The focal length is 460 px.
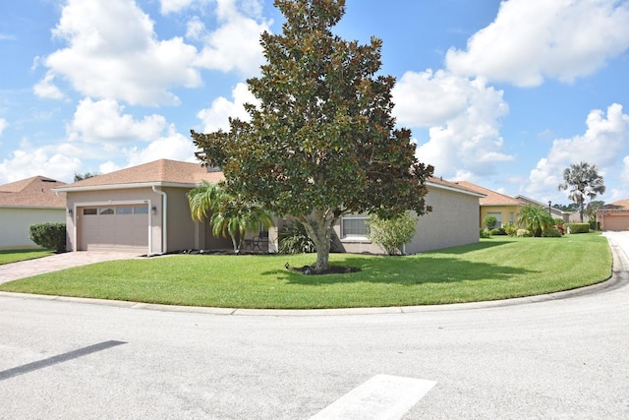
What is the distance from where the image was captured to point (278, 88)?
1152 cm

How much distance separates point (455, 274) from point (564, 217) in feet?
196

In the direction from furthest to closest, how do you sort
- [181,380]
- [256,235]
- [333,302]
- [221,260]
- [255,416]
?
[256,235], [221,260], [333,302], [181,380], [255,416]

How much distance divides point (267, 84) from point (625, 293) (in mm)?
9548

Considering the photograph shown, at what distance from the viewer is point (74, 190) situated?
21.4 meters

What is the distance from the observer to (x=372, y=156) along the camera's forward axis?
1195 cm

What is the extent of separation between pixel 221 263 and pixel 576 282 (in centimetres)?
995

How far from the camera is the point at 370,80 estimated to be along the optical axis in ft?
38.2

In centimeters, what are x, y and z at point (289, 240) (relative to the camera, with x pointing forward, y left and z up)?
(1809, 99, -120)

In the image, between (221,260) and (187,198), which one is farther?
(187,198)

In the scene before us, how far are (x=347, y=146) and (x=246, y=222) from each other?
27.0 feet

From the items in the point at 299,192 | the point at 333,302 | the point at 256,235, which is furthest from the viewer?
the point at 256,235

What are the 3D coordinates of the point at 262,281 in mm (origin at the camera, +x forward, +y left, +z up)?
(11266, 1266, -1760)

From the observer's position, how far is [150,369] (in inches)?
203

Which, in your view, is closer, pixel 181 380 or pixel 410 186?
pixel 181 380

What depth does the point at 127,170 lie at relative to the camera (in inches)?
896

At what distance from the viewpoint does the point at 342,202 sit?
38.9 feet

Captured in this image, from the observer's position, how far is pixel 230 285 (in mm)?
10742

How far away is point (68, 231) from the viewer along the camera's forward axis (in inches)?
854

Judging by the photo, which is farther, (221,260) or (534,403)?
(221,260)

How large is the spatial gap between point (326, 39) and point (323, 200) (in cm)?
427

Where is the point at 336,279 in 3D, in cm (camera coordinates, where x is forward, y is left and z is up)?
(1137, -55, -173)

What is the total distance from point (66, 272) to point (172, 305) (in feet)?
20.5
